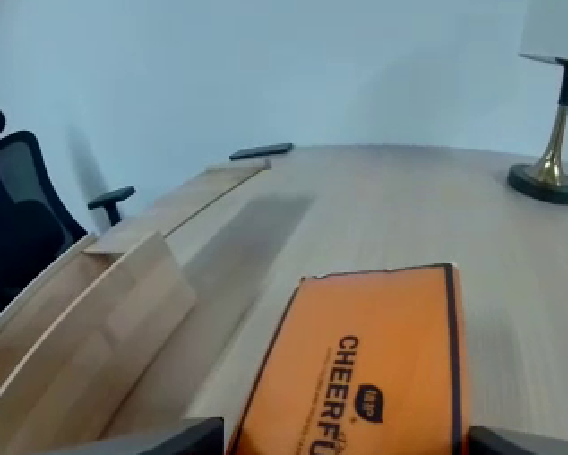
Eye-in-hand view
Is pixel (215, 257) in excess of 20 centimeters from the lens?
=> yes
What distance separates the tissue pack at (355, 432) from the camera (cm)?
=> 6.9 centimeters
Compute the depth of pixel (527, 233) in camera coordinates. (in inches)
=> 9.8 inches
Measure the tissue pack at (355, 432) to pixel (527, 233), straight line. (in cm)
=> 33.4 centimeters
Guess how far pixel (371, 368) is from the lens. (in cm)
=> 8.5 centimeters
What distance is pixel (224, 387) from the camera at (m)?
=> 0.172 meters
